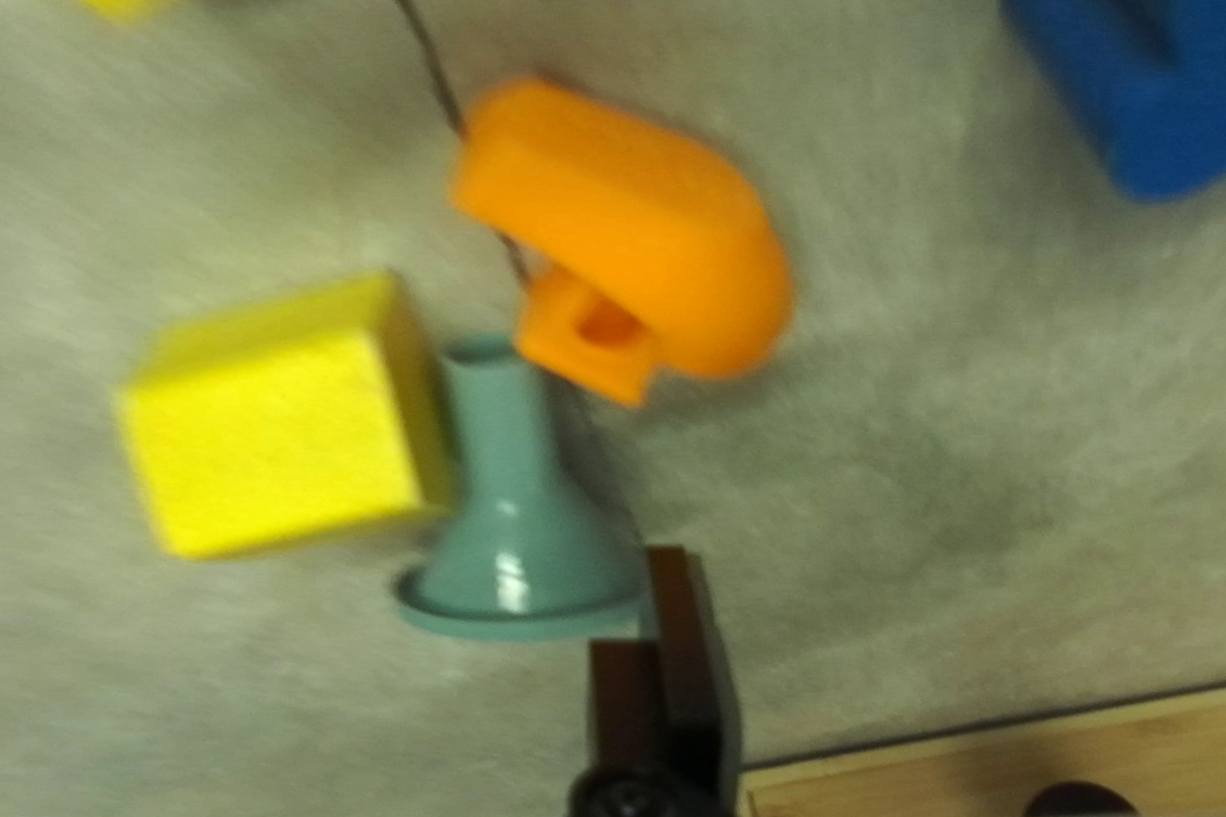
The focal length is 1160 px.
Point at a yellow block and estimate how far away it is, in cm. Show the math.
Position in the image: (280, 415)
Edges: (128, 451), (433, 387)
Size in the image = √((433 - 128)² + (451 - 387)²) = 312 px
Real size ≈ 4.7 cm
Depth = focal length · real size / size in the image = 1160 · 4.7 / 312 = 17.5 cm
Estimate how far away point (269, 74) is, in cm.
16.0
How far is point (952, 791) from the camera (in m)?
0.331
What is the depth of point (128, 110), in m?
0.162
